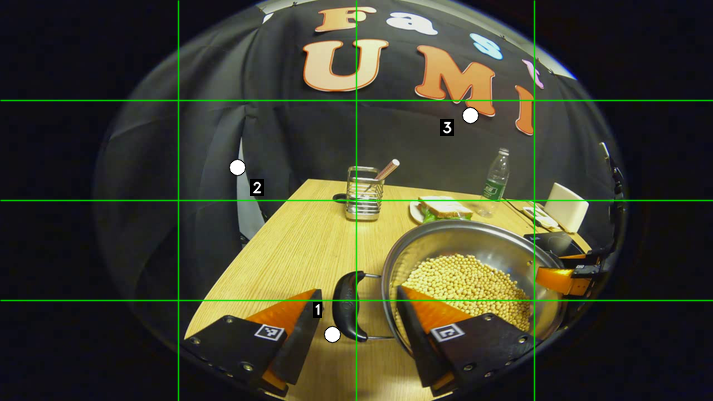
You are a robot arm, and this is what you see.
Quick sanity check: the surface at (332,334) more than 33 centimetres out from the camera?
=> no
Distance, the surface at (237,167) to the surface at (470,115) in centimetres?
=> 94.1 centimetres
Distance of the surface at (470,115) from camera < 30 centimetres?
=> no
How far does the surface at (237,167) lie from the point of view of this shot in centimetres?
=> 55.4 centimetres
